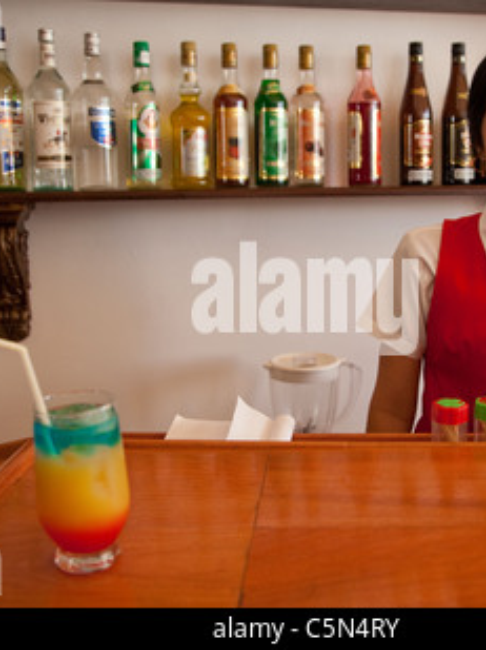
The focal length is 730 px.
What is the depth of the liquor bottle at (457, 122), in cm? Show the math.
Edge pixels: (459, 41), (459, 184)
True size ≈ 36.5 cm
Size in pixels = 184 − 41 = 143 px
Depth = focal length × true size / size in pixels = 730 × 36.5 / 143 = 186.3 cm
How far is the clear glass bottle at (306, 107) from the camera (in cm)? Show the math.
Edge pixels: (309, 44), (309, 186)
True size ≈ 35.2 cm
Size in pixels = 186 − 44 = 142 px
Depth = focal length × true size / size in pixels = 730 × 35.2 / 142 = 181.0 cm
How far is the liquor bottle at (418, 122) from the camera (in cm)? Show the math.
Edge pixels: (416, 41), (416, 185)
True size ≈ 36.4 cm
Size in pixels = 185 − 41 = 144 px
Depth = focal length × true size / size in pixels = 730 × 36.4 / 144 = 184.5 cm
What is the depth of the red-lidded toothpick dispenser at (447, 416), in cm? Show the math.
Edge pixels: (450, 397), (450, 441)
True size ≈ 5.4 cm
Size in pixels = 441 − 397 = 44 px
Depth = focal length × true size / size in pixels = 730 × 5.4 / 44 = 89.6 cm
